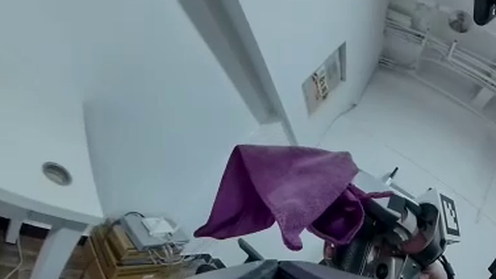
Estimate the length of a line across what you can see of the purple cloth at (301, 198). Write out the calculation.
Physical size ≈ 13.9 cm
Opposite edges: (219, 188), (361, 206)
Apparent size = sqrt((361 - 219)^2 + (206 - 188)^2) = 143 px
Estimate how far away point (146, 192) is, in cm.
102.5
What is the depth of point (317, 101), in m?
1.634
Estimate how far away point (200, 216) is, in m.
1.521
